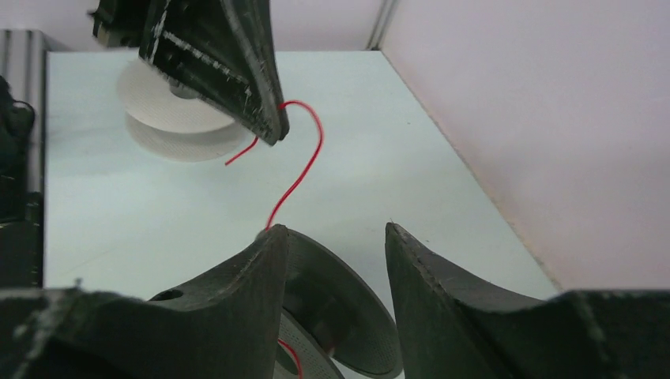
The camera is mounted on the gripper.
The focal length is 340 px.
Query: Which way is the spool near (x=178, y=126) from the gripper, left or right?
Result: left
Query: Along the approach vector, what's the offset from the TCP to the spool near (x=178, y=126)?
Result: 29.9 cm
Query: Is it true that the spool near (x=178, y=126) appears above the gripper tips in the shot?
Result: yes
